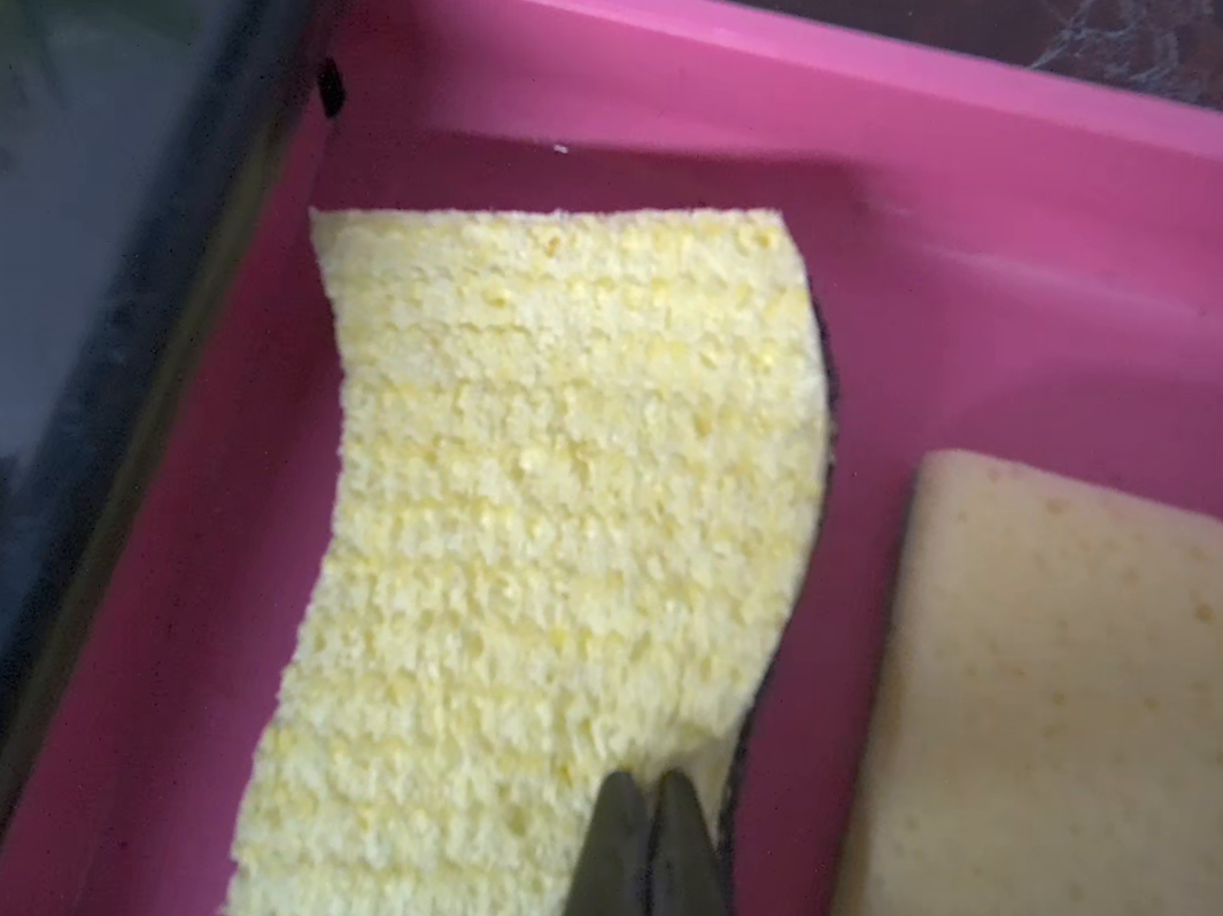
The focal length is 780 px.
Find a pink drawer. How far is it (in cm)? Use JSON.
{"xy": [1113, 242], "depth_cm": 11.0}
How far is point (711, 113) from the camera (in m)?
0.11
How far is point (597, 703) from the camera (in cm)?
9.3
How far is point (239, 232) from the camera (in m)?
0.09
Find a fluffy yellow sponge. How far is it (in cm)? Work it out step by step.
Location: (563, 480)
Edge pixels: (310, 604), (769, 664)
Apparent span = sqrt((769 - 310)^2 + (664 - 604)^2) = 463 px
Real span: about 6.0 cm
Distance = focal length * real span / apparent span = 780 * 6.0 / 463 = 10.1 cm
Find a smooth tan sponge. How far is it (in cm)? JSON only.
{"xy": [1174, 743], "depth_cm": 9.0}
